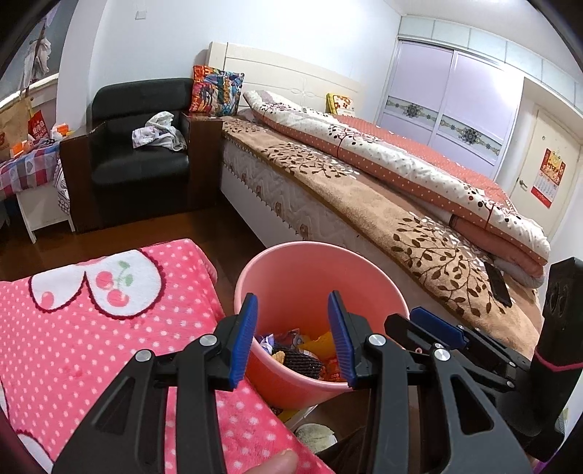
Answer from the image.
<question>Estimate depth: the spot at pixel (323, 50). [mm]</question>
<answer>1596</answer>
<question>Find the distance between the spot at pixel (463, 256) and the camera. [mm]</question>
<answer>442</answer>
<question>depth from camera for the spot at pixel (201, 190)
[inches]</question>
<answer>46</answer>
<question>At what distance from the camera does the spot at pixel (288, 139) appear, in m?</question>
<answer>1.01</answer>
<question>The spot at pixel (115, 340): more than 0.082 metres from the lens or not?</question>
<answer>Yes.</answer>
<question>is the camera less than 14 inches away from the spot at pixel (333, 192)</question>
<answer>No.</answer>
